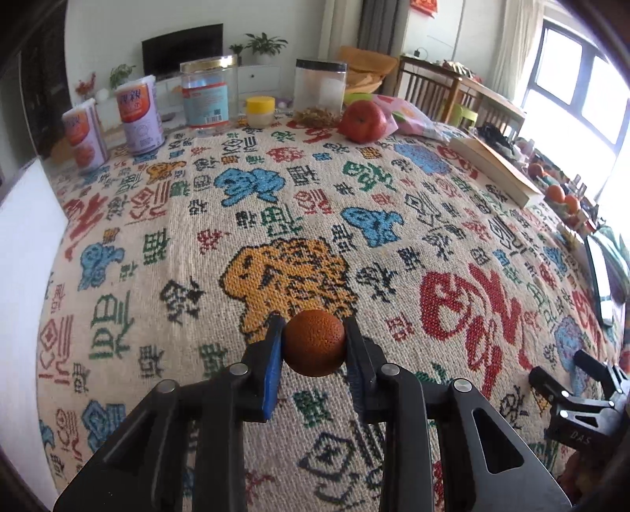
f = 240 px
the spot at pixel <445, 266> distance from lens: 0.189 meters
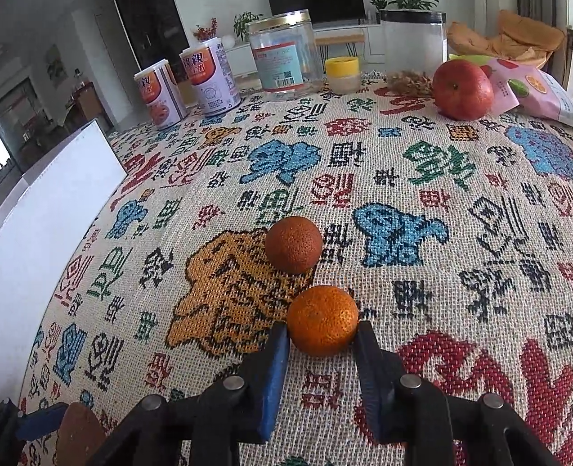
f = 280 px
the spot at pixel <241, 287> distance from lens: 0.159 meters
